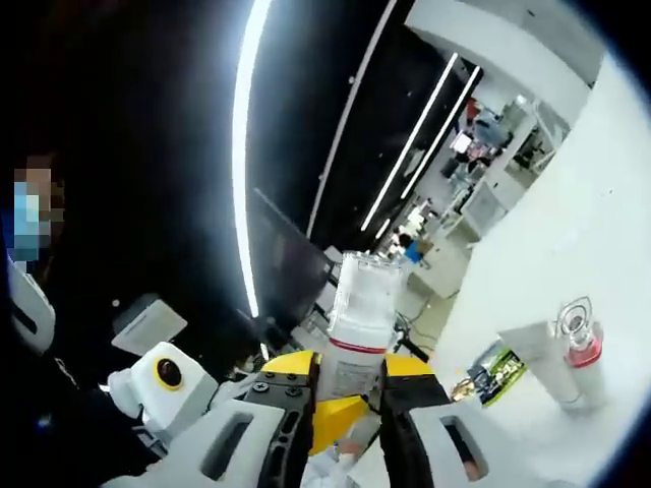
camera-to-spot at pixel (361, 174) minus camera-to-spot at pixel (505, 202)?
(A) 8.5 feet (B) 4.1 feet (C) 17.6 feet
(A)
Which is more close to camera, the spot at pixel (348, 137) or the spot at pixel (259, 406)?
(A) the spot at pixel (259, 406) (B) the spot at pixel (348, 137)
(A)
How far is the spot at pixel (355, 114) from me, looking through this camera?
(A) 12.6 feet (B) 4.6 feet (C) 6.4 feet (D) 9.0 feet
(D)
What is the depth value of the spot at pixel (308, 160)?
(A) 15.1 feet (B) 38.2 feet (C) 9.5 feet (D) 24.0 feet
(C)
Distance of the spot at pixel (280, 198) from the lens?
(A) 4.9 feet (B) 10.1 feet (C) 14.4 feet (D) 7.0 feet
(B)
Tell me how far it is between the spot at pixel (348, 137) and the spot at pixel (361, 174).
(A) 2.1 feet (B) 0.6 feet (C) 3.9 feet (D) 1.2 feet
(C)
